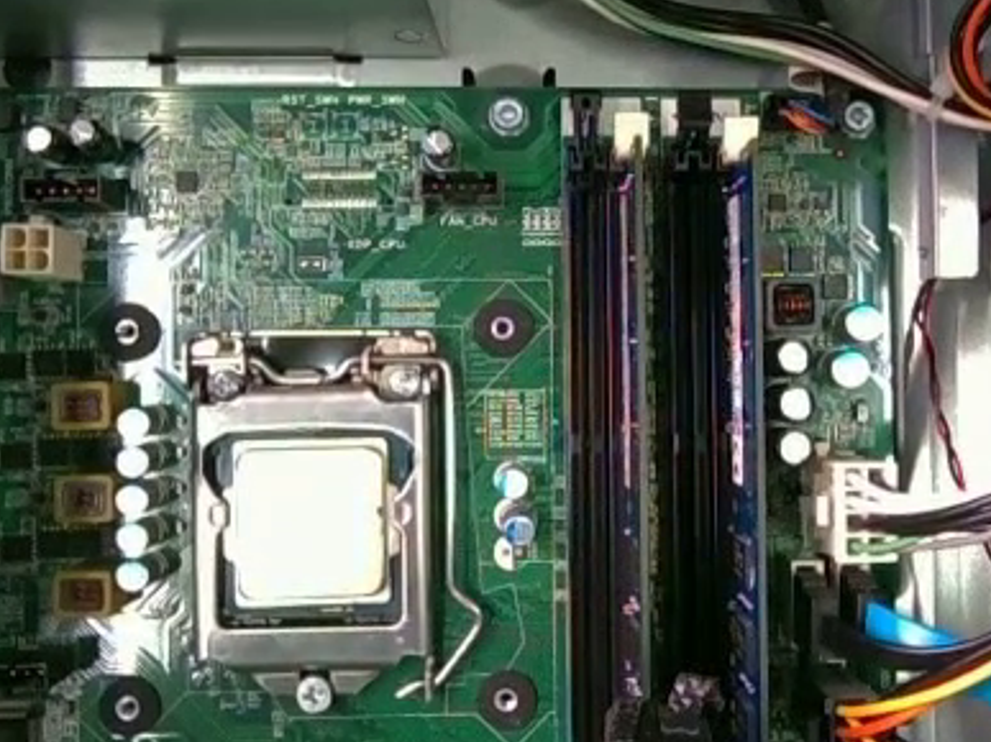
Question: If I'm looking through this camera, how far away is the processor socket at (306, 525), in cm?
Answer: Approx. 19.9 cm.

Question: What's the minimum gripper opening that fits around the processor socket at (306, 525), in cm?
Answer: Approx. 4.6 cm.

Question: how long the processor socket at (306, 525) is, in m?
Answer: Approx. 0.067 m.

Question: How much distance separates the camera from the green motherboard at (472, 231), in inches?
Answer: Approx. 8.2 in.

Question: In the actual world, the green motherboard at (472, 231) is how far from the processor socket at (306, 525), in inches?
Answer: Approx. 2.7 in.

